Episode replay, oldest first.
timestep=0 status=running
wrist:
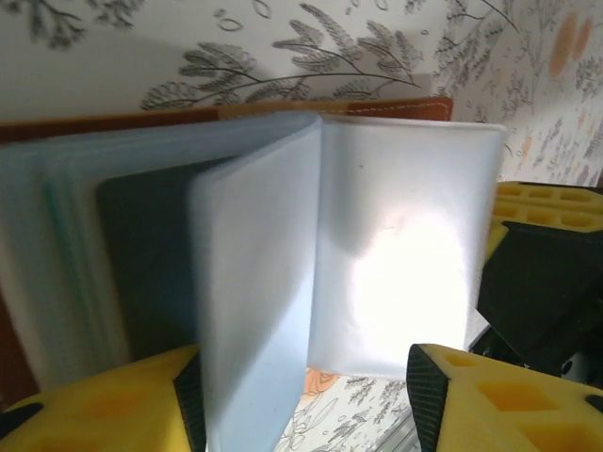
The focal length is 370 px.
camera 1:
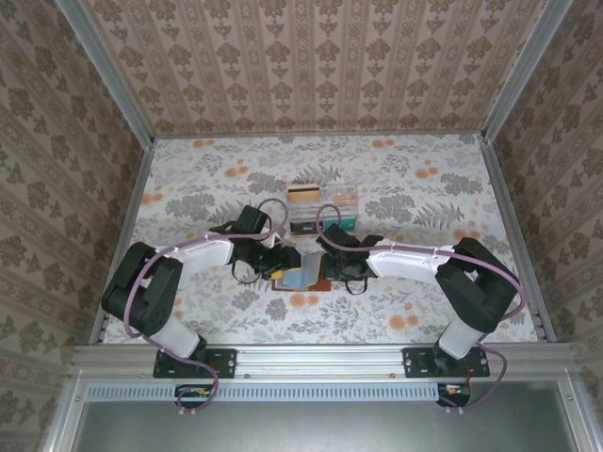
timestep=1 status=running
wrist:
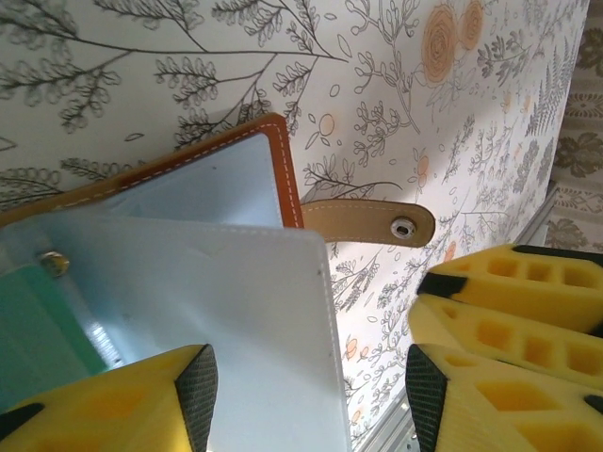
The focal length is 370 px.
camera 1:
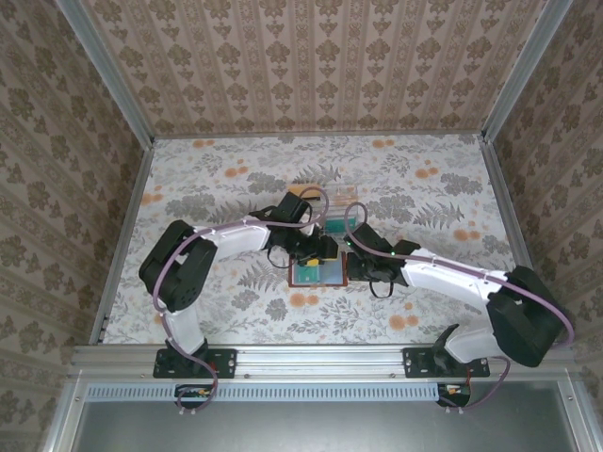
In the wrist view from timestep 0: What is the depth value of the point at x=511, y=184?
6.5 inches, roughly.
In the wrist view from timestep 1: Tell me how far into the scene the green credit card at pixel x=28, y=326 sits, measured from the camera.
About 3.2 inches.
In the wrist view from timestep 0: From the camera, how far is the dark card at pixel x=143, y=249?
Around 3.1 inches.
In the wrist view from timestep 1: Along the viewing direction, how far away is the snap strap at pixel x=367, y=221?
Around 5.7 inches.
